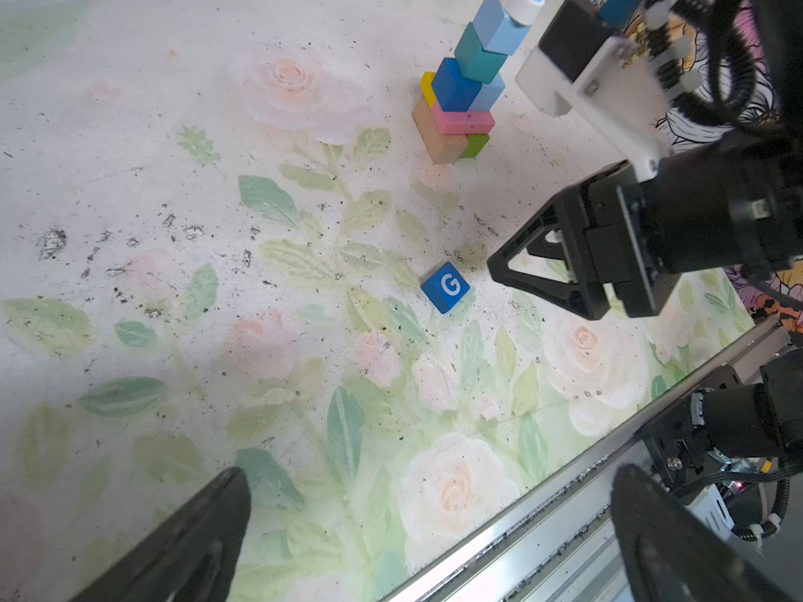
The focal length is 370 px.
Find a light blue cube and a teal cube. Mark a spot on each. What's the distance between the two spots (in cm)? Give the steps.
Light blue cube: at (500, 33), depth ~ 29.4 cm
Teal cube: at (481, 63), depth ~ 31.8 cm
Offset in the image plane ~ 1.4 cm
Depth offset = 31.8 - 29.4 = 2.4 cm
Straight-line distance = sqrt(offset in the image plane**2 + depth offset**2) = sqrt(1.4**2 + 2.4**2) = 2.8 cm
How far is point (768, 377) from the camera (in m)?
0.335
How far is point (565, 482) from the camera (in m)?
0.309
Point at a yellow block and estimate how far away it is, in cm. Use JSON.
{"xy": [426, 79], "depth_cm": 36.3}
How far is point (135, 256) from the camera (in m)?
0.233
